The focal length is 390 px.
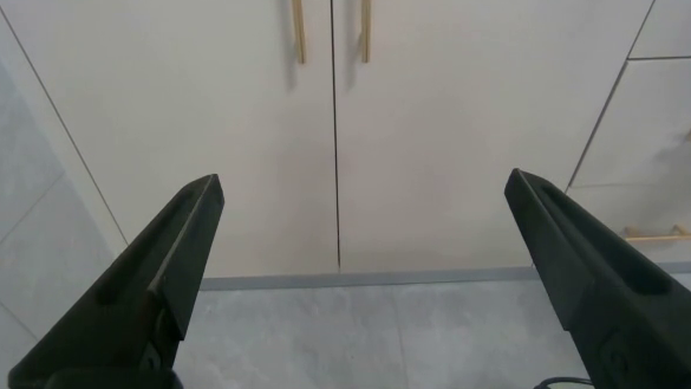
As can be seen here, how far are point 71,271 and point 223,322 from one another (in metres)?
0.334

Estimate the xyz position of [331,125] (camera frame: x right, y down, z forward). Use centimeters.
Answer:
(-2.2, -10.3, 58.4)

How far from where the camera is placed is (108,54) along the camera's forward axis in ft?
1.639

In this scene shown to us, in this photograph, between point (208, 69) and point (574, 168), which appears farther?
point (574, 168)

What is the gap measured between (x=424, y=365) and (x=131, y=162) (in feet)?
2.164

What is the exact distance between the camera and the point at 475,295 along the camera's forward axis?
88.6 cm

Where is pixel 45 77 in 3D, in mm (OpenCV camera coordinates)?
(-412, -161, 512)

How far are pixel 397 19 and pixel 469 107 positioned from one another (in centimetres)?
17.1

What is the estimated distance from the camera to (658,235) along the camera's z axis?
0.770 m

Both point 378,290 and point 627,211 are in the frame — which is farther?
point 378,290

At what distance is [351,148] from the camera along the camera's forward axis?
61.1 centimetres

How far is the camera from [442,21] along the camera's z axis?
493 millimetres

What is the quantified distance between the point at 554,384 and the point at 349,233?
493 mm

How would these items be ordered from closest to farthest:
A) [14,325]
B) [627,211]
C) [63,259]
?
[14,325], [63,259], [627,211]

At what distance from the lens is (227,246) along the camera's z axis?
0.736m

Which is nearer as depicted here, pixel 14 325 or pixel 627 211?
pixel 14 325

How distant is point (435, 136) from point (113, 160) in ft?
1.677

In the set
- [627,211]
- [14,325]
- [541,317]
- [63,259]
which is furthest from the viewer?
[541,317]

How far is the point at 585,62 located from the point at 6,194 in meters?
0.812

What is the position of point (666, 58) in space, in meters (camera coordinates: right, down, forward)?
(0.450, -0.190, 0.539)

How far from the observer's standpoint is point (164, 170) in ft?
2.031

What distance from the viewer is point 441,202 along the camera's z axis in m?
0.692

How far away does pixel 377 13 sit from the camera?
48.4cm
